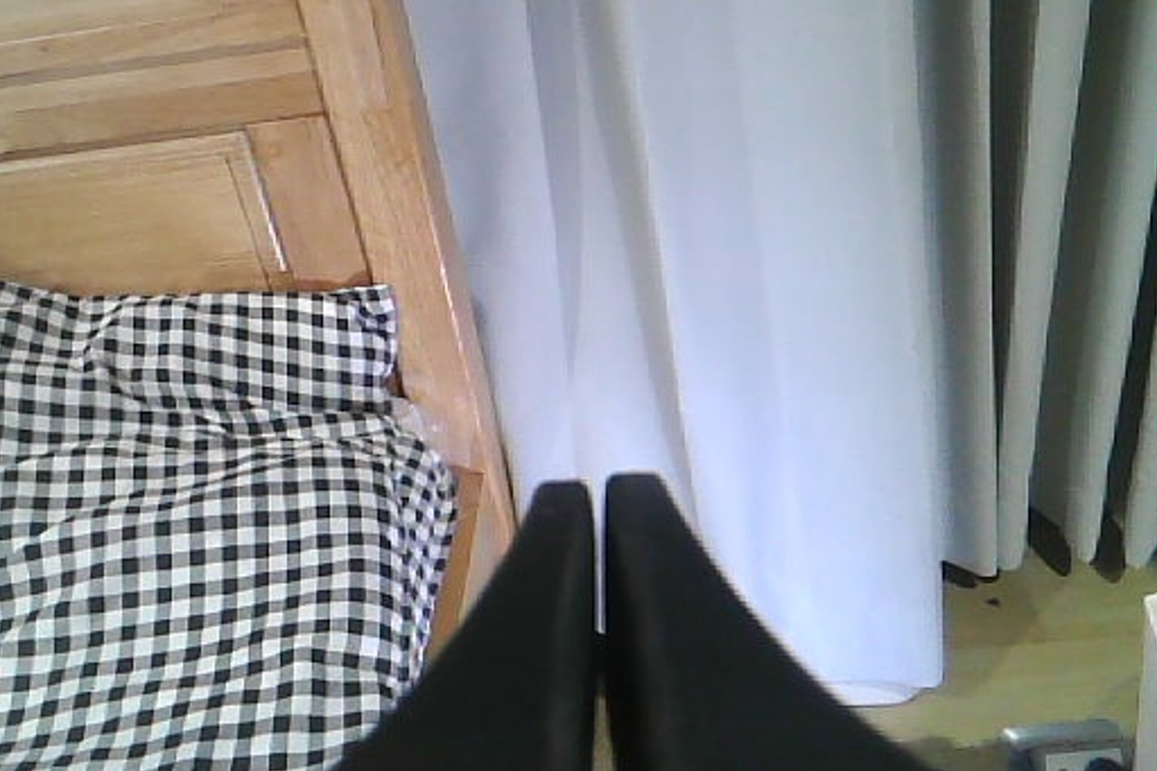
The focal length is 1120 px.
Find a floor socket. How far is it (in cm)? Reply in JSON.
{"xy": [1065, 769], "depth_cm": 109.8}
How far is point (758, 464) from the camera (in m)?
1.044
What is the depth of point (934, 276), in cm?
110.6
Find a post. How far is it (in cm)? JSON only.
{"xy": [378, 120], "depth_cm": 84.2}
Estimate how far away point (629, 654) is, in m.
0.090
